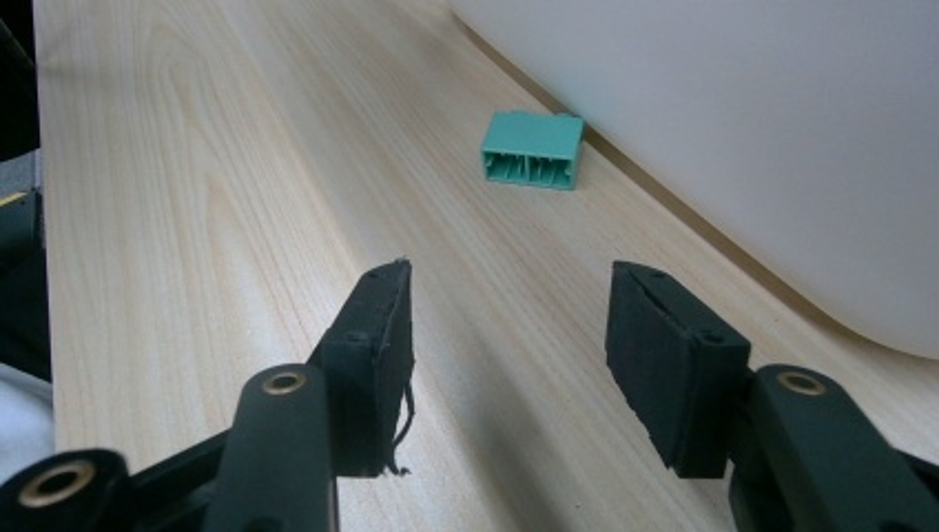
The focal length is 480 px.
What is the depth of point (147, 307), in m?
0.165
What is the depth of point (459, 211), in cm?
16.7
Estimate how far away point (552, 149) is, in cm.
15.5
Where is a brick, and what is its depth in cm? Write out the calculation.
Pixel: (532, 149)
Edges: (484, 143), (578, 153)
Size in pixels = √((578 - 484)² + (153 - 143)²) = 95 px
Physical size ≈ 3.1 cm
Depth = focal length · physical size / size in pixels = 480 · 3.1 / 95 = 15.7 cm
